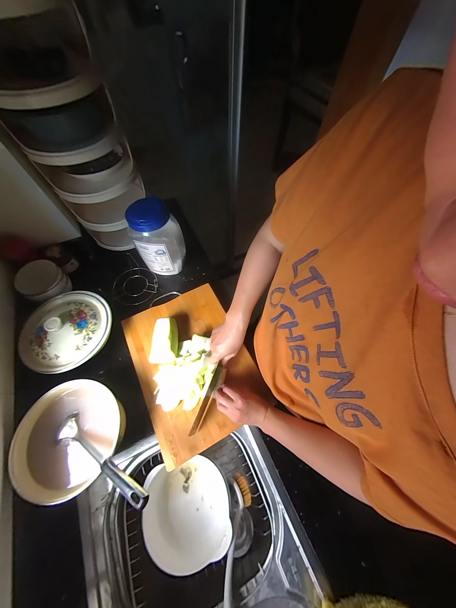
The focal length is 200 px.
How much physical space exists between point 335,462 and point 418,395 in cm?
24.9

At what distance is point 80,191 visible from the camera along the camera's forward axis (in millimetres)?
576

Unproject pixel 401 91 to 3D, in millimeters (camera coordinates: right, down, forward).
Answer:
(141, -173, 163)

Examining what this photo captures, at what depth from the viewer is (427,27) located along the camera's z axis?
0.708 m

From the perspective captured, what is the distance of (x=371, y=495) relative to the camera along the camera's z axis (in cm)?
26.1

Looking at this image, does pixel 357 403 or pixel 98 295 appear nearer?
pixel 357 403

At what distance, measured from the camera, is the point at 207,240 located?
5.100 feet

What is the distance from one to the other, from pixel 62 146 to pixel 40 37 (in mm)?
163

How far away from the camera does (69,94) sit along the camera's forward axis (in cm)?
40.2

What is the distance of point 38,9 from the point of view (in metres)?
0.340

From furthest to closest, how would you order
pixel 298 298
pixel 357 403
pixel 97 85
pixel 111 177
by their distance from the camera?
pixel 111 177
pixel 97 85
pixel 298 298
pixel 357 403

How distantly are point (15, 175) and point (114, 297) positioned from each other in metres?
0.363

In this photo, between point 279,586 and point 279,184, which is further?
point 279,586

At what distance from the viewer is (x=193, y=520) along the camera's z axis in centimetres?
50.8

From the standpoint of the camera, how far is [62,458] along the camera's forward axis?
0.427 meters

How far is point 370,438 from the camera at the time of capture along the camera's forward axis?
23.1 cm

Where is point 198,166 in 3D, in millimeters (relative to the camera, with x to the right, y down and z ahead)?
(-160, -756, 1103)

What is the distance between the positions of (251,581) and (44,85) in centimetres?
103.3

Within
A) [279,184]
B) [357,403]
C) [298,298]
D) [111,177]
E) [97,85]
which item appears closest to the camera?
[357,403]

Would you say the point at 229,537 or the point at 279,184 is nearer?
the point at 279,184

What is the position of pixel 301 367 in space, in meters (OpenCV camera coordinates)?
(0.107, 0.093, 0.290)

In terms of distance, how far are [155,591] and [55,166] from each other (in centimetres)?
94.3

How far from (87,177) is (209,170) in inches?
30.73
